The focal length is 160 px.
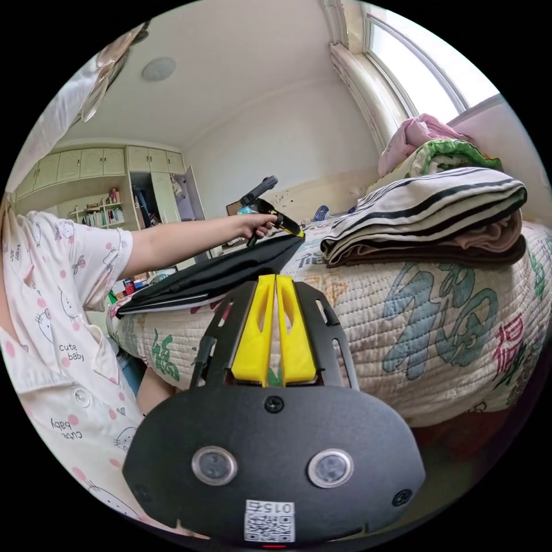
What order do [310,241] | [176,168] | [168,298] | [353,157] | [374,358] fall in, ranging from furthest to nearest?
[176,168], [353,157], [310,241], [168,298], [374,358]

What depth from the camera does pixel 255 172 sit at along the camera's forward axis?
2114 millimetres

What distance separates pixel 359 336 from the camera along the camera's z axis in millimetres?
114

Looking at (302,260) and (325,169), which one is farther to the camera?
(325,169)

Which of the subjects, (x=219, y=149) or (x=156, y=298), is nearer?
(x=156, y=298)

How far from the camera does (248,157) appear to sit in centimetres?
205.5

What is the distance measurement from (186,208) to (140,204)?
97.6 centimetres

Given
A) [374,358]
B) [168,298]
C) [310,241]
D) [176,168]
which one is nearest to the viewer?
[374,358]

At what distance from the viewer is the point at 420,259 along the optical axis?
122 mm

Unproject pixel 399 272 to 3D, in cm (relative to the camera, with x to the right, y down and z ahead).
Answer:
(11.4, -0.8, 12.6)

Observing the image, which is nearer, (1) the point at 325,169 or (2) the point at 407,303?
(2) the point at 407,303

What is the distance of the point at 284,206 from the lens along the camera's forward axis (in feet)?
6.934

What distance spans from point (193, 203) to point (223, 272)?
10.232ft

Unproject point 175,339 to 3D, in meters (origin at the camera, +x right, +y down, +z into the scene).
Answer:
(-0.157, 0.090, 0.215)

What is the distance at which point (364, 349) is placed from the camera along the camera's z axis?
0.363 feet

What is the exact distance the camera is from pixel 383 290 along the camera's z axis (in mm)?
123

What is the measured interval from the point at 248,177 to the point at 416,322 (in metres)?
2.673

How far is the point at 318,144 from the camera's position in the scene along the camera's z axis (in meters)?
1.689

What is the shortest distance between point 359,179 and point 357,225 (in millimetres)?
2175

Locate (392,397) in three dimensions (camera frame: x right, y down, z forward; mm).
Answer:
(95, 95, 94)

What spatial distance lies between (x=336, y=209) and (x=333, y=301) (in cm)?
209.9

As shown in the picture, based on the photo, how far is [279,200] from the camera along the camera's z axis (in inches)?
83.51

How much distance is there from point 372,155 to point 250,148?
5.719 feet
